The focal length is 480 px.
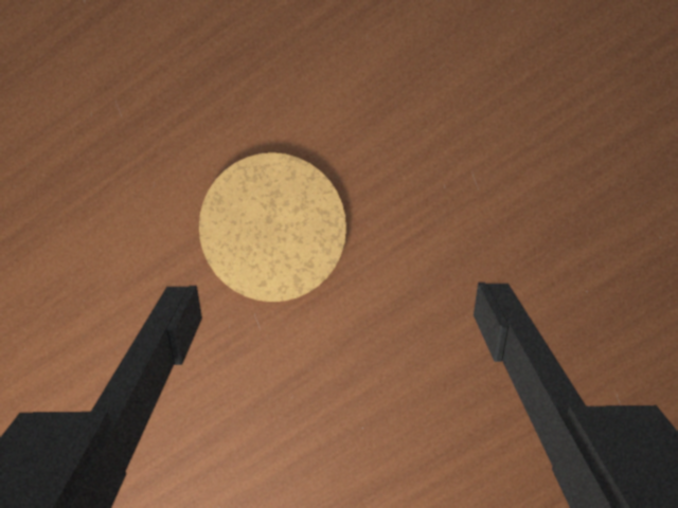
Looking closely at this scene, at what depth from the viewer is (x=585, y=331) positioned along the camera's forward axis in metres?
0.281

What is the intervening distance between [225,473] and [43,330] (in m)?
0.147

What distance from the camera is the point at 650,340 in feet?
0.914

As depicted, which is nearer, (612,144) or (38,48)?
(612,144)

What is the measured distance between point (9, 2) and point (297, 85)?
0.187 m

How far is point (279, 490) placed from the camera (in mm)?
299

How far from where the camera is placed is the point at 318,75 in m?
0.285

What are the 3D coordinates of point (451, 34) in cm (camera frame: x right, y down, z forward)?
(6.6, -12.8, 27.8)

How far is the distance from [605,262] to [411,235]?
113 millimetres

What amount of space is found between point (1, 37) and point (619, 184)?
0.383 m

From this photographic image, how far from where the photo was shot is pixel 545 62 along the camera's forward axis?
27.5 centimetres

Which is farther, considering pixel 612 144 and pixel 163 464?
pixel 163 464

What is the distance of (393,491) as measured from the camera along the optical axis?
294 millimetres

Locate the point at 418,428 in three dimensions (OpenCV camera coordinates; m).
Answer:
(0.049, 0.106, 0.291)

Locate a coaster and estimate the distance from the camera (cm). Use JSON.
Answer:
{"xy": [272, 227], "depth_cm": 28.7}

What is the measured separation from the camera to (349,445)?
0.294m

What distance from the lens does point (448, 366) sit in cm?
28.8
